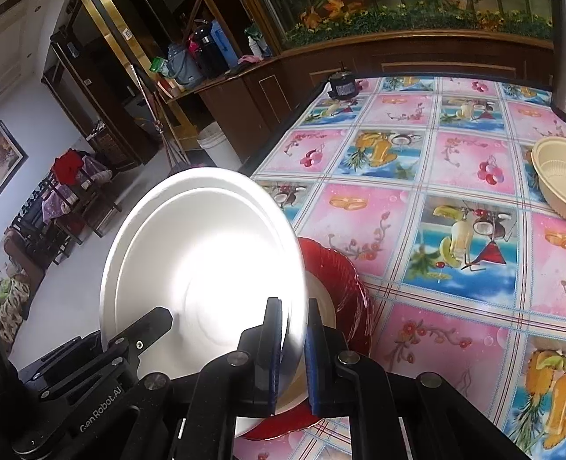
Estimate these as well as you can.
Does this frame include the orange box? no
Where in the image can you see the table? (436, 162)
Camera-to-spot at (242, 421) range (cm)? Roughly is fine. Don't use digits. eleven centimetres
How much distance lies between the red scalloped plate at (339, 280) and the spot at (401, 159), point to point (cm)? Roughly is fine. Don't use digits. twenty-three centimetres
